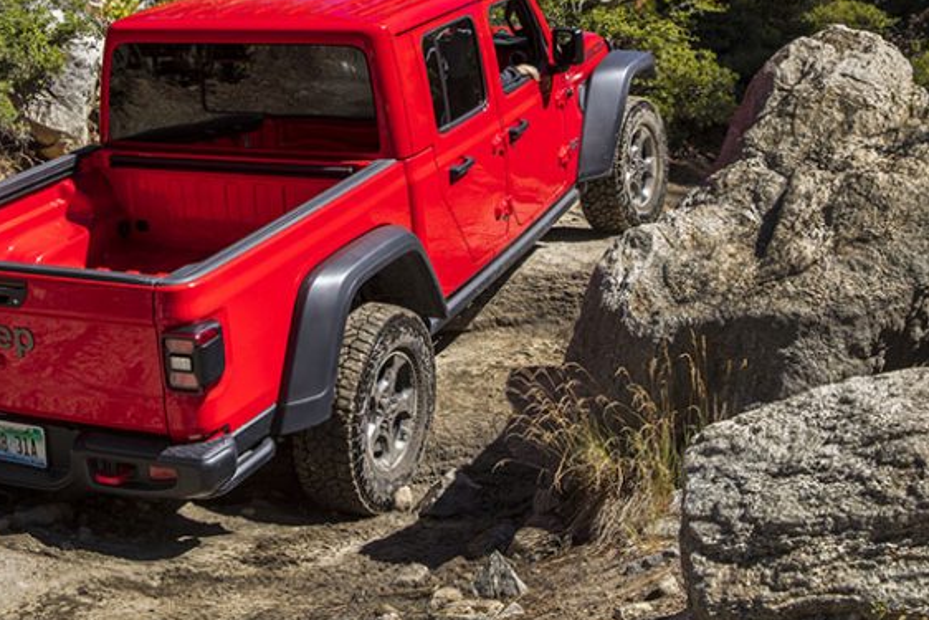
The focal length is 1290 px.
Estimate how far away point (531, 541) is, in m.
4.58
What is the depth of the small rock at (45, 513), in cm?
509.0
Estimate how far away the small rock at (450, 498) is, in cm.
519.9
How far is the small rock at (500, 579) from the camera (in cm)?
419.5
